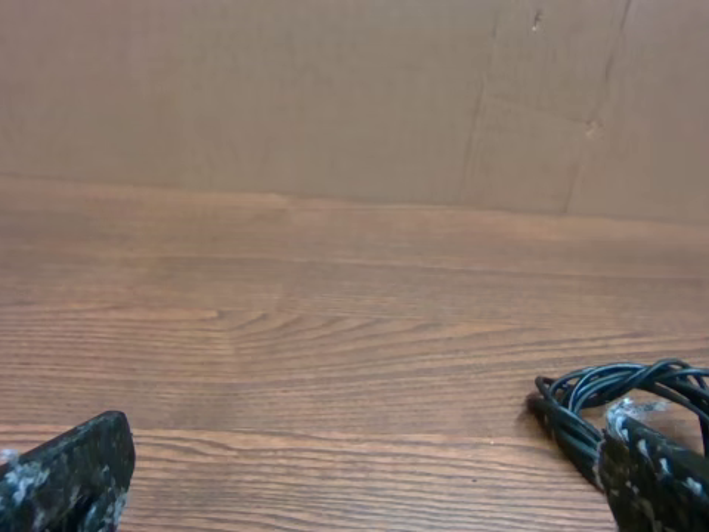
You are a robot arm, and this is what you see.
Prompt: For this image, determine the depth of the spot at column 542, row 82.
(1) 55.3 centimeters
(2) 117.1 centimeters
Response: (1) 55.3 centimeters

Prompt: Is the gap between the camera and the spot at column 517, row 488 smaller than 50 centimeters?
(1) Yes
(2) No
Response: (1) Yes

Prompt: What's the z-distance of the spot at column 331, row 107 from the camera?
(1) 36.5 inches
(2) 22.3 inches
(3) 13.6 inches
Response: (2) 22.3 inches

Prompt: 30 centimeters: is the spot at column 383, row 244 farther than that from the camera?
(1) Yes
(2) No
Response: (1) Yes

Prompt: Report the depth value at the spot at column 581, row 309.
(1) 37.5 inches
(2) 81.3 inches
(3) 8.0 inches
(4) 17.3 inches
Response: (4) 17.3 inches

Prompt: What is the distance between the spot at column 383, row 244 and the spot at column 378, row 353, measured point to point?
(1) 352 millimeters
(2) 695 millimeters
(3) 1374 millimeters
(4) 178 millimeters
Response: (4) 178 millimeters

